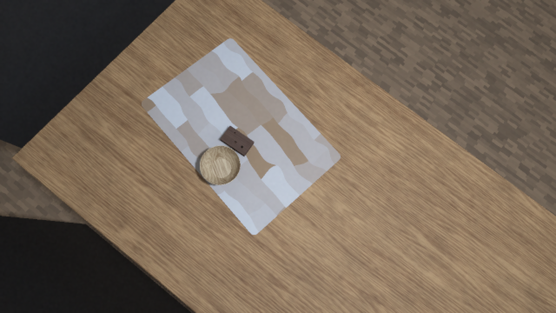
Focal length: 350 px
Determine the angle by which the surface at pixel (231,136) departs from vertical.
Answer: 89 deg
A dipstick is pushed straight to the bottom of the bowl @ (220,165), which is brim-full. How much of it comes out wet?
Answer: 3.8 centimetres
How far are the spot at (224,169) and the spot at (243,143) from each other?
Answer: 7.6 centimetres
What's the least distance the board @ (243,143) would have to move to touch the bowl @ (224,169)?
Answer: 1.8 centimetres
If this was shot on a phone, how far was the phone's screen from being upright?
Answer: 76 deg
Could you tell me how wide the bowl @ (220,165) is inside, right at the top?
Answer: 8.9 centimetres
